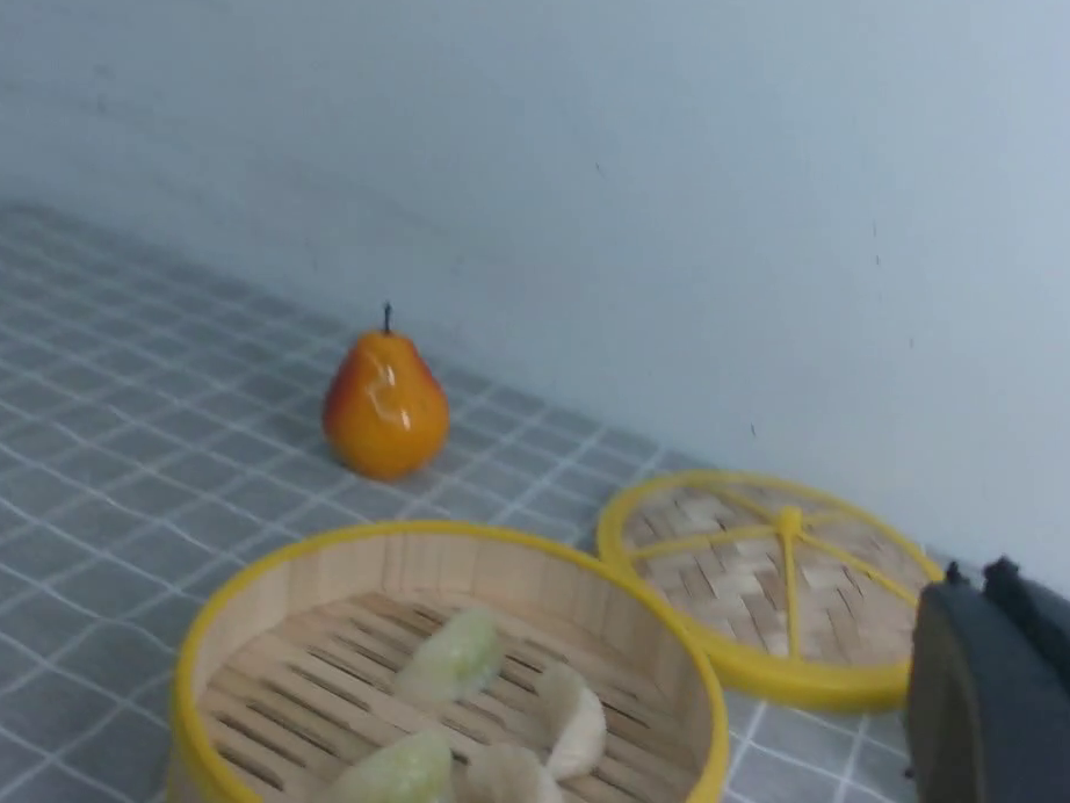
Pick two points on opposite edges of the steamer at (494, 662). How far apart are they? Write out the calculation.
True span: about 22.1 cm
Edge pixels: (178, 662), (706, 662)
Apparent span = 706 - 178 = 528 px
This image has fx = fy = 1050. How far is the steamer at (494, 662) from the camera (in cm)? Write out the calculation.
Depth = focal length * true span / apparent span = 1050 * 22.1 / 528 = 43.9 cm
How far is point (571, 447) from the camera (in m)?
0.757
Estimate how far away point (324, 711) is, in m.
0.460
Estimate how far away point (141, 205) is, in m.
0.892
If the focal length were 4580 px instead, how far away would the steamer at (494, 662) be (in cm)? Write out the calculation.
Depth = focal length * true span / apparent span = 4580 * 22.1 / 528 = 191.7 cm
